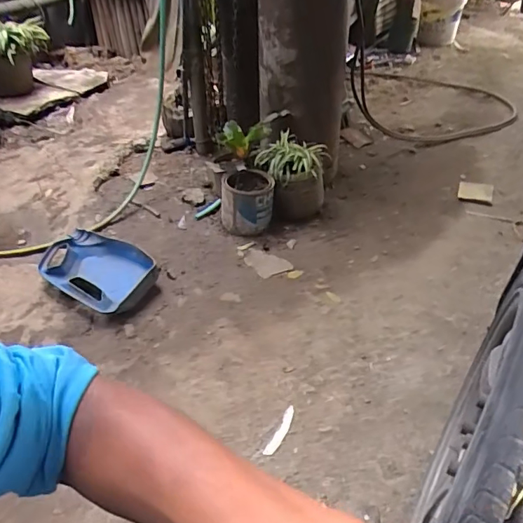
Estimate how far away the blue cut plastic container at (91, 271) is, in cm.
127.9
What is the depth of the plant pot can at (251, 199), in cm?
145.7
